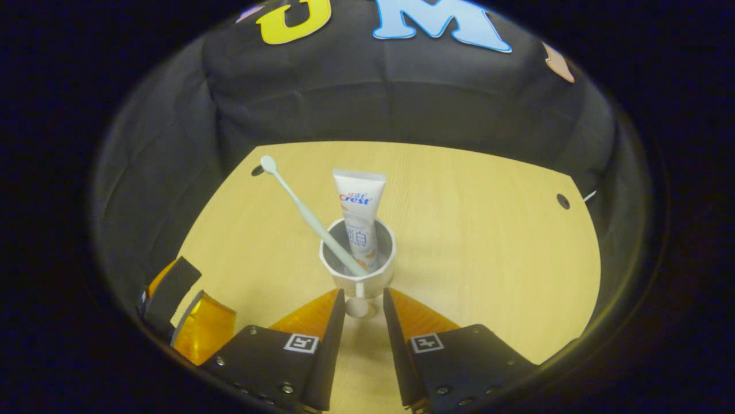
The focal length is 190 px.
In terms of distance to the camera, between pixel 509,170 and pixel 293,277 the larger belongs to pixel 509,170.
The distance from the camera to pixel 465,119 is 390 mm.
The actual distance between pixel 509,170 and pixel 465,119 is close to 214 mm.
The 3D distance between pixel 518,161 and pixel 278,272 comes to 777 mm.
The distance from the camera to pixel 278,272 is 338 mm.
